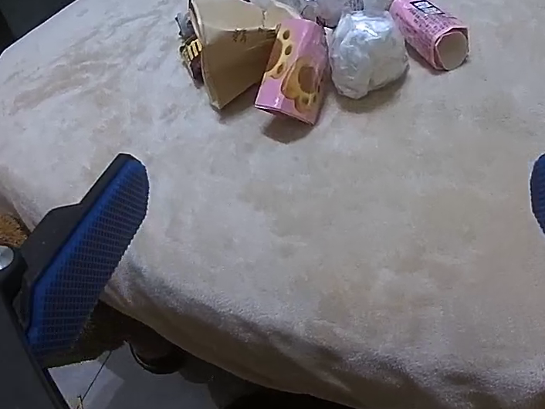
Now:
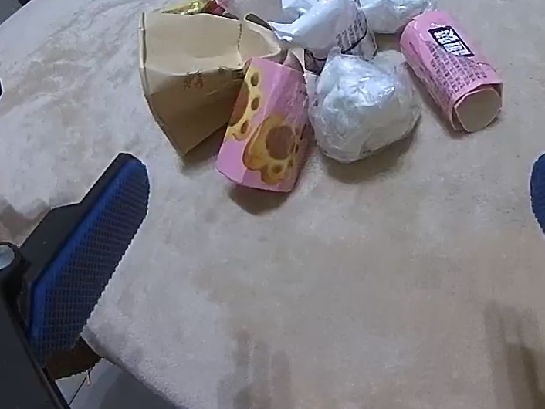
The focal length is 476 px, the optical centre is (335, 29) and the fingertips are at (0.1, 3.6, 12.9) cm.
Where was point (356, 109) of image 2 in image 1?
[366, 43]
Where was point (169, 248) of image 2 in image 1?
[213, 177]
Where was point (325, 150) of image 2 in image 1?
[340, 89]
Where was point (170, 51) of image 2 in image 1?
[219, 16]
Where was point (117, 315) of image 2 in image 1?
[165, 241]
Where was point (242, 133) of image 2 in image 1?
[278, 73]
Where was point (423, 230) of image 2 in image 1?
[421, 136]
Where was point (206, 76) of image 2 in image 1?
[249, 33]
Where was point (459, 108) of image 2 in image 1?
[438, 46]
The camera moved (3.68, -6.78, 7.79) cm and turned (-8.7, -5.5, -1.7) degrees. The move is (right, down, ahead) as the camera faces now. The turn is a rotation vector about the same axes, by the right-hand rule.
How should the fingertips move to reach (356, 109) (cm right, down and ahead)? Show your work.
Same point in image 1: (366, 43)
Lens distortion: small
Corrected for the turn = (366, 43) rotated by (8.7, 5.5, 1.7) degrees = (413, -28)
Disparity in y = -28 - 109 = -137 px
Pixels from centre = -28 - 29 = -57 px
Depth = (focal length × move down - pixels from centre × move ahead) / disparity = (476 × (-6.78) - (-57) × 7.79) / (-137) = (-3227.28 - (-444.03)) / (-137) = -2783.25 / (-137) = 20.3 cm
Right of the camera = (x - centre x) × depth / focal length = (356 - 335) × 20.3 / 476 = 0.9 cm
Down from the camera = (y - centre y) × depth / focal length = (109 - 29) × 20.3 / 476 = 3.4 cm
From the fingertips = (right, down, depth) - fingertips = (0.9, 3.4, 20.3) - (0.1, 3.6, 12.9) = (0.8, -0.2, 7.4) cm
Between the fingers? no
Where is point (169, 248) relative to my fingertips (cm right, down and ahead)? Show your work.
Same point in image 1: (213, 177)
Lens distortion: too large to triangulate
Depth by eye ≈ 22.0 cm
Right of the camera ≈ -8.8 cm
Down from the camera ≈ 11.6 cm
From the fingertips = (right, down, depth) - fingertips = (-8.8, 11.6, 22.0) - (0.1, 3.6, 12.9) = (-8.9, 8.0, 9.1) cm
Between the fingers? no
